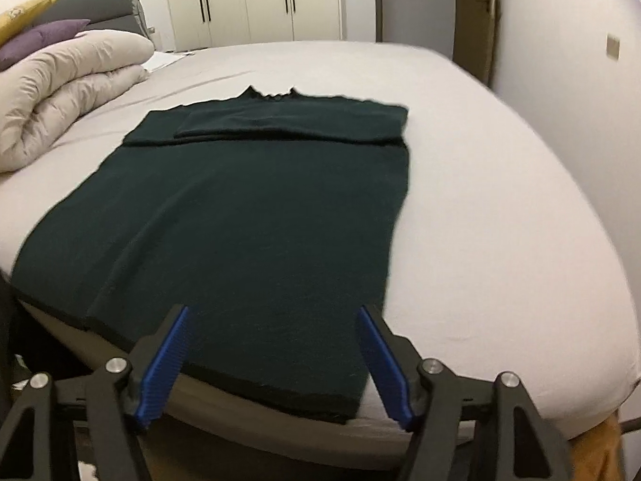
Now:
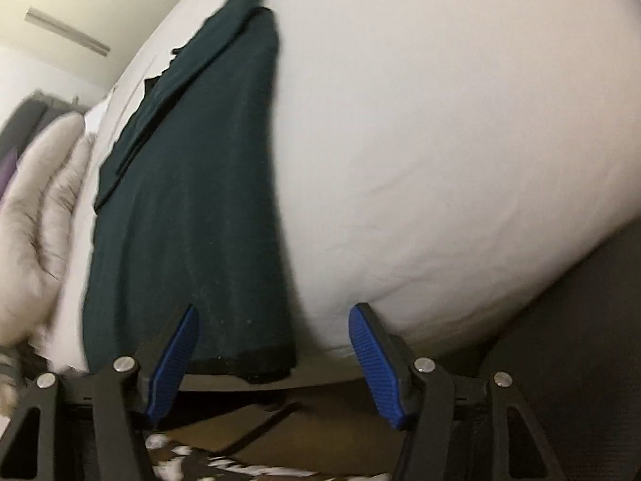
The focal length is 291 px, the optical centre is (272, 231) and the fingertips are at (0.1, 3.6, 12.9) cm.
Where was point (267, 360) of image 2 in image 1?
[341, 406]
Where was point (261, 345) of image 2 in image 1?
[332, 392]
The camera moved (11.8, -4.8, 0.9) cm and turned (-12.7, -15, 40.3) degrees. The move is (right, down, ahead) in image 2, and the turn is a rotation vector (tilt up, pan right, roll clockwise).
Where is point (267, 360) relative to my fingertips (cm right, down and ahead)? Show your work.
Same point in image 1: (341, 406)
Lens distortion: too large to triangulate
Estimated depth ≈ 11.9 cm
Right of the camera ≈ -0.2 cm
Down from the camera ≈ 5.7 cm
Offset = (right, down, depth) − fingertips = (-0.2, 5.7, 11.9) − (0.1, 3.6, 12.9) = (-0.3, 2.1, -1.0) cm
Between the fingers? maybe
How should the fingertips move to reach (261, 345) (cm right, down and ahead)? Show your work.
Same point in image 1: (332, 392)
Lens distortion: too large to triangulate
Estimated depth ≈ 12.2 cm
Right of the camera ≈ -0.5 cm
Down from the camera ≈ 5.0 cm
Offset = (right, down, depth) − fingertips = (-0.5, 5.0, 12.2) − (0.1, 3.6, 12.9) = (-0.6, 1.4, -0.7) cm
Between the fingers? maybe
